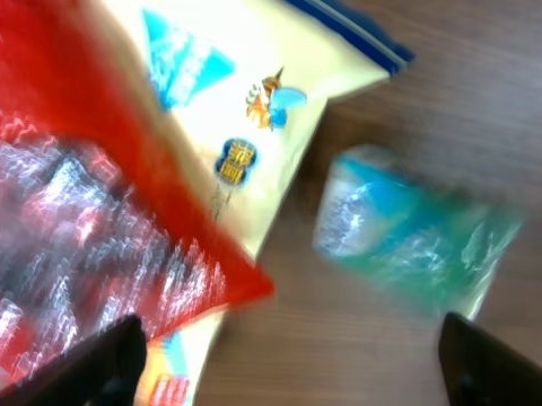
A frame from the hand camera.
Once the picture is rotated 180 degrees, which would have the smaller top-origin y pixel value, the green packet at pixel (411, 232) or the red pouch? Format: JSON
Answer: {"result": "the green packet"}
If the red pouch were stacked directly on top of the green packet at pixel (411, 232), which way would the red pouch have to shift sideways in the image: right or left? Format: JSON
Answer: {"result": "right"}
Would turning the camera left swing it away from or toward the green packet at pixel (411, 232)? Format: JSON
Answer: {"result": "away from"}
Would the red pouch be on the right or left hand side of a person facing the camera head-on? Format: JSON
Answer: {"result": "right"}
